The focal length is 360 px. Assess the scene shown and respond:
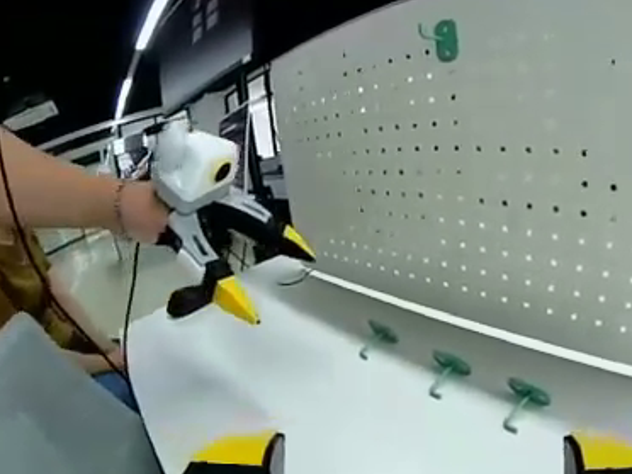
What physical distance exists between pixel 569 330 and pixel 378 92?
0.33 m

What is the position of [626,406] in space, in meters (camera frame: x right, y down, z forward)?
(0.252, 0.144, 0.192)

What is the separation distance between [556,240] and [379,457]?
0.24m

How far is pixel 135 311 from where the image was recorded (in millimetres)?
2492

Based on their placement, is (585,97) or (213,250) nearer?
(585,97)

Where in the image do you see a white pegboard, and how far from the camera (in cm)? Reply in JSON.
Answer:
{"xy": [583, 175], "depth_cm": 22.9}

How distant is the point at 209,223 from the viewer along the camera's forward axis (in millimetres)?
386

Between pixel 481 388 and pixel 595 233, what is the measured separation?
0.574 feet

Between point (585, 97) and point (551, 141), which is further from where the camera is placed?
point (551, 141)

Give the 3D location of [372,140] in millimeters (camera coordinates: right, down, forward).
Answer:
(64, -117, 420)

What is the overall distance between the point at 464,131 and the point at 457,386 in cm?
24.5

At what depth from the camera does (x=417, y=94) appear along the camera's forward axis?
0.35 m

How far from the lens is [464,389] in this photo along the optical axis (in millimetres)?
286

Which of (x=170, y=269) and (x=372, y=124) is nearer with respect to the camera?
(x=372, y=124)

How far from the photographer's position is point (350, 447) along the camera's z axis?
0.26 m

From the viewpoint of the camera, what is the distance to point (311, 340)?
43.0 cm

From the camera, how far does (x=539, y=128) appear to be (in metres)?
0.25

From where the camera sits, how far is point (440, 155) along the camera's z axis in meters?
0.34

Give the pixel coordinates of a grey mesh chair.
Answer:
(24, 464)
